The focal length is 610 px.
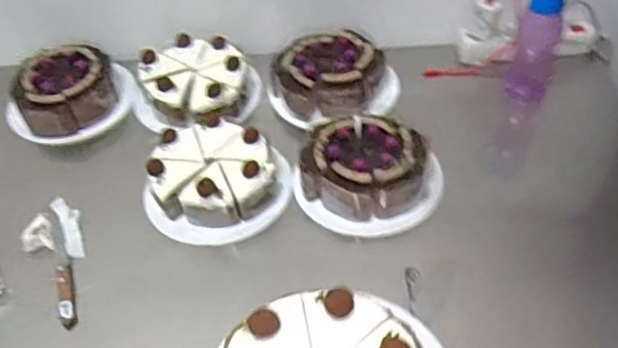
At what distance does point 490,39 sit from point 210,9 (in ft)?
1.532

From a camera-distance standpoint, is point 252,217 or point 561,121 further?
point 561,121

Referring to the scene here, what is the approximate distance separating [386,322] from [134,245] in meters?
0.560

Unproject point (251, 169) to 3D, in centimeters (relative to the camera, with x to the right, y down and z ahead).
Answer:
(-7.4, -0.4, 79.9)

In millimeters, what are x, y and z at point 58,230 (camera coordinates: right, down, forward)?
(-337, 78, 827)

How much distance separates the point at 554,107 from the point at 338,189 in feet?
1.527

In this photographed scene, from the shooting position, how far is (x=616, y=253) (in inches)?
42.02

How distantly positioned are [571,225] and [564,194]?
0.203 feet

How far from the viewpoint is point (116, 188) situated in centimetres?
98.1

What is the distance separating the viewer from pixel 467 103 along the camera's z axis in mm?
1083

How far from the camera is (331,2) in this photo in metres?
1.028

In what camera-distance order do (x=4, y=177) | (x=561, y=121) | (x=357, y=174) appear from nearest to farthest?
(x=357, y=174) < (x=4, y=177) < (x=561, y=121)

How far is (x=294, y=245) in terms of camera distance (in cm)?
93.3

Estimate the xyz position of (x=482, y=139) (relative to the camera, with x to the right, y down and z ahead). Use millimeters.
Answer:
(314, -60, 1105)

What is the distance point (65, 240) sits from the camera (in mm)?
820

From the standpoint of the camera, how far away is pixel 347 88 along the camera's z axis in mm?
936

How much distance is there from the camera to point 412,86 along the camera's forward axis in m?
1.089

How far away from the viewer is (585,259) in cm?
109.7

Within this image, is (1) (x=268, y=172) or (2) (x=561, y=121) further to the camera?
(2) (x=561, y=121)

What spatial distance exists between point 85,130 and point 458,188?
0.665 metres

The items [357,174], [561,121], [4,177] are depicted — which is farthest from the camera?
[561,121]

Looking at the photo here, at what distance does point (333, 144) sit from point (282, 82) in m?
0.170

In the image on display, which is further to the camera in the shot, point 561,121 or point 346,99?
point 561,121
